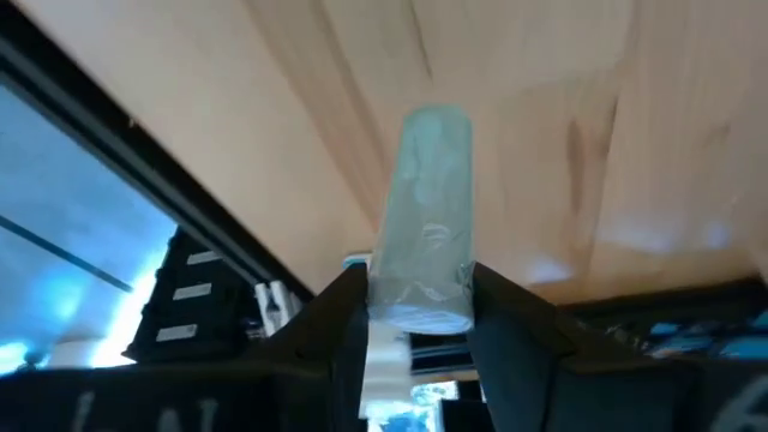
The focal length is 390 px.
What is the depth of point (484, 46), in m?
0.14
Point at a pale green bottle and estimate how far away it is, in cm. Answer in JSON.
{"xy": [420, 216], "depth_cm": 10.1}
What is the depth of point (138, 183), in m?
0.19
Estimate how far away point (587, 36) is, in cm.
13.2
